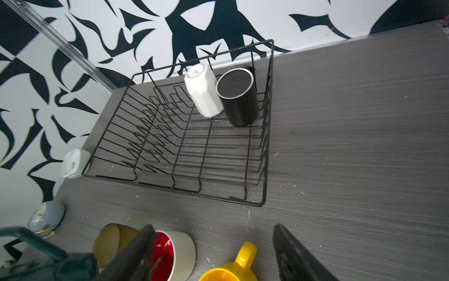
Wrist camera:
**Would tapping the dish rack at (156, 114) from the right move it closer to the middle of the image?**
no

**If depth is the z coordinate along the optical axis, pointing away from the lens, is the depth of the yellow ceramic mug at (233, 271) lower than that of the black mug at (236, 84)?**
yes

**A hand reaching in from which edge of the photo is more likely to knock the dish rack at (156, 114), left or right?**
left

